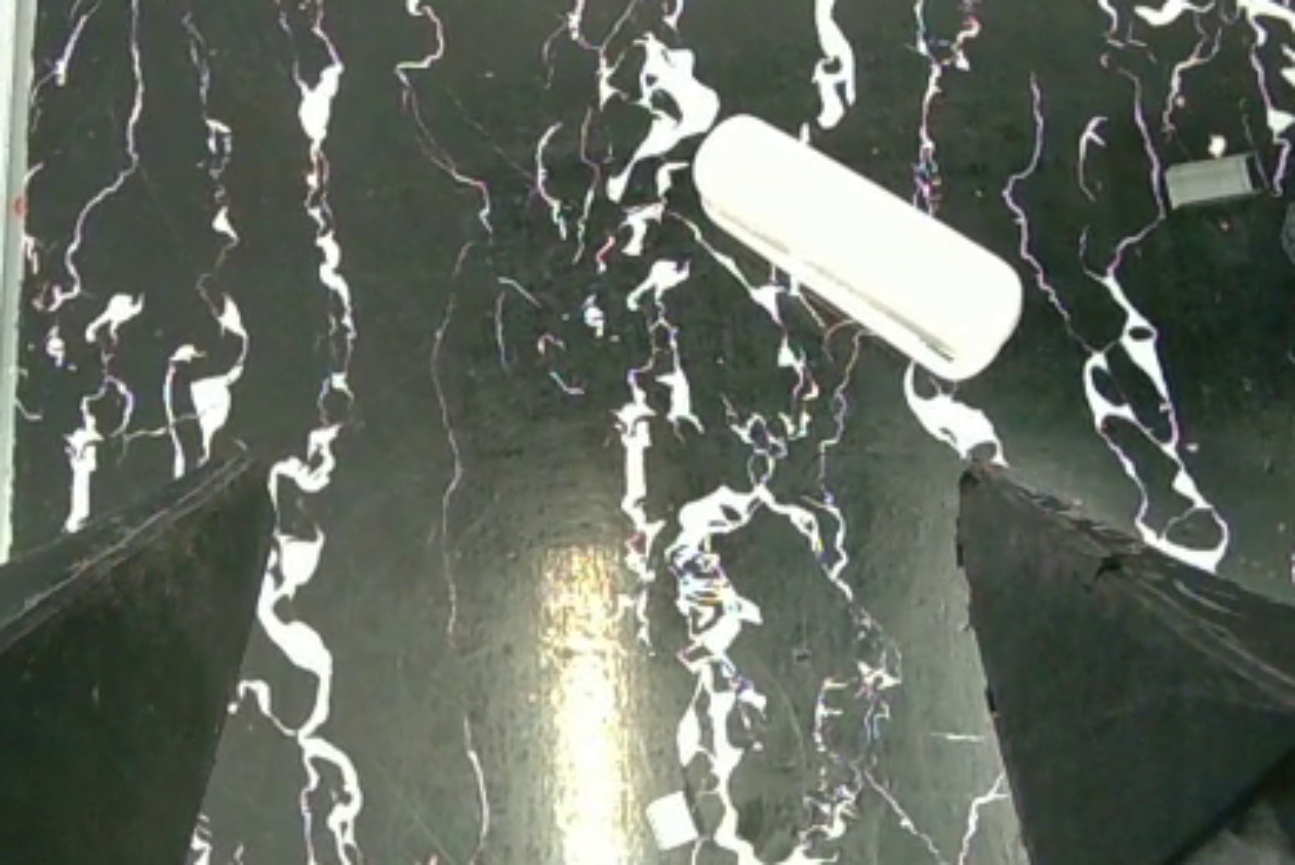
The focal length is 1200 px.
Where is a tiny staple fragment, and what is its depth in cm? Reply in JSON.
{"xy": [1225, 180], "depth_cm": 37.7}
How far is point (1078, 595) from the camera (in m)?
0.109
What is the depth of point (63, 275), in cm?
42.3
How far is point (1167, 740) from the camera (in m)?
0.092
